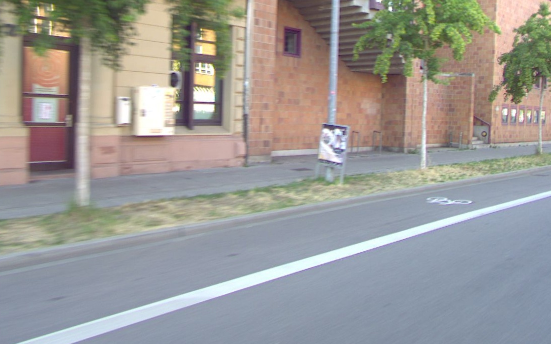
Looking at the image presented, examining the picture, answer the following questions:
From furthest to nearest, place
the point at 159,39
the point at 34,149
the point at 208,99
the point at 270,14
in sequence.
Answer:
the point at 270,14 → the point at 208,99 → the point at 159,39 → the point at 34,149

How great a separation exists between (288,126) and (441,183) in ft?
17.5

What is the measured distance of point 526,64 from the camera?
20252 millimetres

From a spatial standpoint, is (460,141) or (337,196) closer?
(337,196)

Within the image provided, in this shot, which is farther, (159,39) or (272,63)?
(272,63)

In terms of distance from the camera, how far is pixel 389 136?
20.0 m

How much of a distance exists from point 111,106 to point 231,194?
124 inches

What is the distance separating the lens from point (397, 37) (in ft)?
42.1

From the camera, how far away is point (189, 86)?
11.6m

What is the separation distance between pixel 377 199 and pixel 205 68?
19.4 feet

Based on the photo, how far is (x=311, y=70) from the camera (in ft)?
54.6

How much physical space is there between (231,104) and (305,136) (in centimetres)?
467

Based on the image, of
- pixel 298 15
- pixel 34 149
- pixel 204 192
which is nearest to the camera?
pixel 204 192

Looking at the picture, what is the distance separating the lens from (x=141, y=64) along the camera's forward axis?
1032cm

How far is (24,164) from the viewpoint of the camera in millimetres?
8412

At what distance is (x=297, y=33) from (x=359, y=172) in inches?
226

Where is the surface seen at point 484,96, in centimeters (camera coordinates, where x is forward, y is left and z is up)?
(2599, -1012, 365)

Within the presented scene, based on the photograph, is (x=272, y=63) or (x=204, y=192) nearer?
(x=204, y=192)

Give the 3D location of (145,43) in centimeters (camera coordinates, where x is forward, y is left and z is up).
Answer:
(1029, 279, 266)

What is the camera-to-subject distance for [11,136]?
26.9 feet

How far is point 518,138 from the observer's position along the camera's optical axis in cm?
2818

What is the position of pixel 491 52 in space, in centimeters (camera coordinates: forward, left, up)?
(2555, -1037, 564)

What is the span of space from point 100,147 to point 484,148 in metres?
18.1
